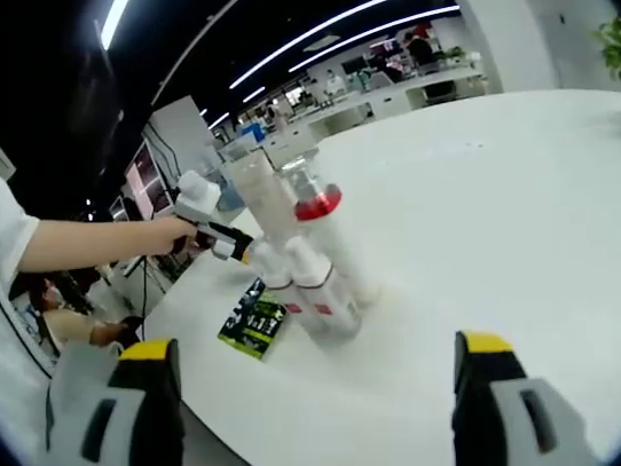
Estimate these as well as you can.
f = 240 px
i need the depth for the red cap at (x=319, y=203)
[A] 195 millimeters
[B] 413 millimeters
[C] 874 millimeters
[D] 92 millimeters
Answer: A
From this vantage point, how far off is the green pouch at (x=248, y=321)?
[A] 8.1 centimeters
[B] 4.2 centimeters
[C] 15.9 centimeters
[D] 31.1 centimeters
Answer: D
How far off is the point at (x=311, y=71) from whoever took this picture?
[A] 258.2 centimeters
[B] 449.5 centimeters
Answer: B
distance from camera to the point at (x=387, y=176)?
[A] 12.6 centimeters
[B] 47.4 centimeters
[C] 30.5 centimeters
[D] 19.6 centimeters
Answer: B
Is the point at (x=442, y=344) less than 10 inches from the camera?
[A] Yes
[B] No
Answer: A
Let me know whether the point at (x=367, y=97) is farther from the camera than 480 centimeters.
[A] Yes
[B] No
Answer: B
